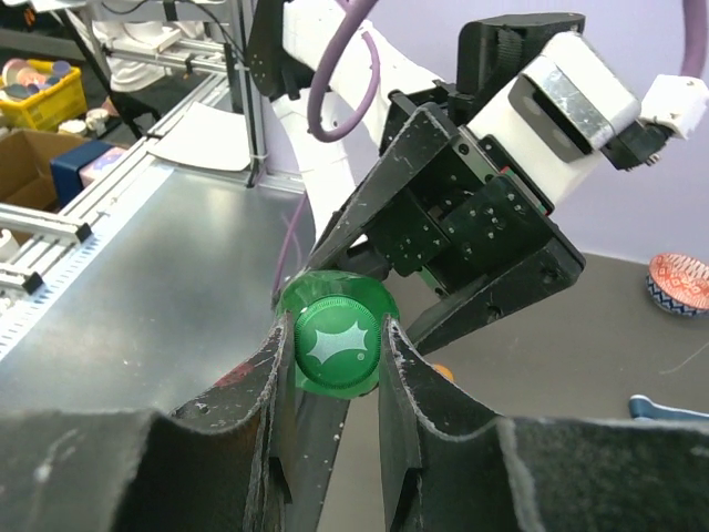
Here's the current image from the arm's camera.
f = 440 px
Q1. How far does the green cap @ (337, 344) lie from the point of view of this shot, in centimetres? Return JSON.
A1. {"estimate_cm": 13.9}

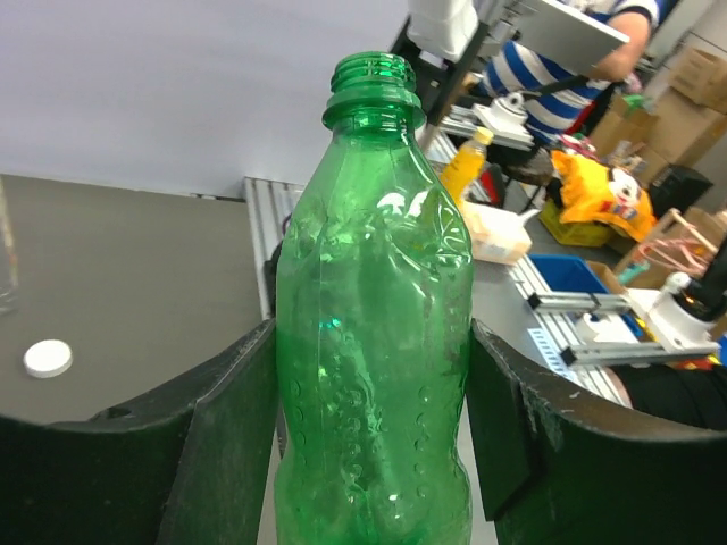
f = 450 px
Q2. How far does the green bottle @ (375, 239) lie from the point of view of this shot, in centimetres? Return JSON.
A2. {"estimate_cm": 11.4}

